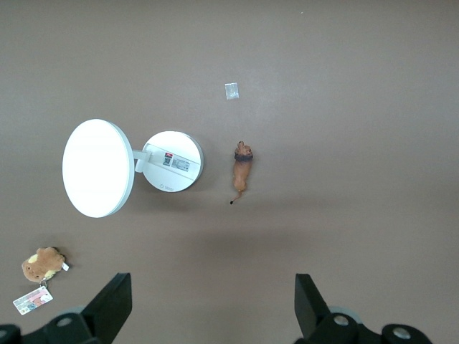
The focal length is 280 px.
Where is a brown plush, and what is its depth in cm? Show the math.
Position in the image: (43, 264)
Edges: (34, 255), (52, 275)
Apparent span = sqrt((52 - 34)^2 + (275 - 255)^2) = 27 px
Real span: about 5.7 cm
Distance from the camera = focal length * real span / apparent span = 280 * 5.7 / 27 = 59.1 cm
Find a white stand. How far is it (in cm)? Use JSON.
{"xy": [130, 168], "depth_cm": 30.9}
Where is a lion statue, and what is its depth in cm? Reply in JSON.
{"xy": [243, 171], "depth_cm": 50.6}
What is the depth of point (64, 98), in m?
0.56
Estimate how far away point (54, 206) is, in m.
0.59
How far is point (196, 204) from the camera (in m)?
0.57
